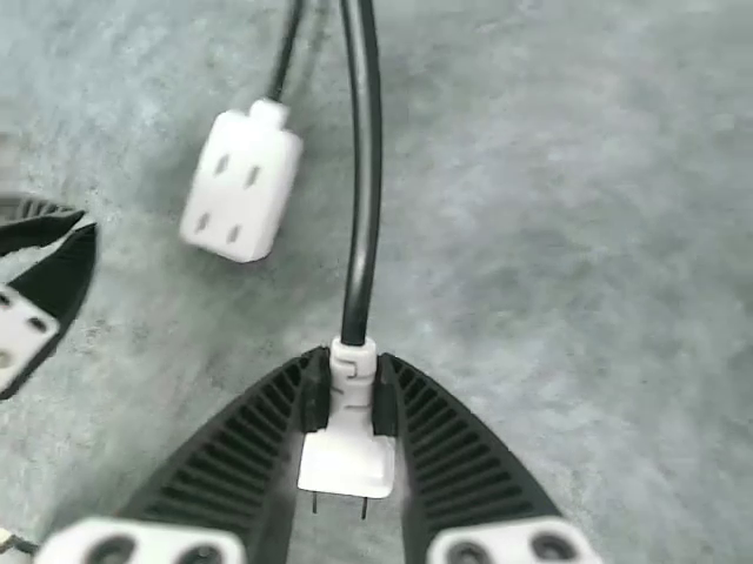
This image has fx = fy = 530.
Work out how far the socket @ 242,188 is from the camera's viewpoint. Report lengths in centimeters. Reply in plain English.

From where the picture was taken, the socket @ 242,188 is about 19.1 cm away.

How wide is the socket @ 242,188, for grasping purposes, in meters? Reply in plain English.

The real-world width of the socket @ 242,188 is close to 0.033 m.

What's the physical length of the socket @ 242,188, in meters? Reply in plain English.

The real-world length of the socket @ 242,188 comes to approximately 0.059 m.

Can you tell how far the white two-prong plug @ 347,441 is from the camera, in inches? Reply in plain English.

The camera is separated from the white two-prong plug @ 347,441 by 5.0 in.

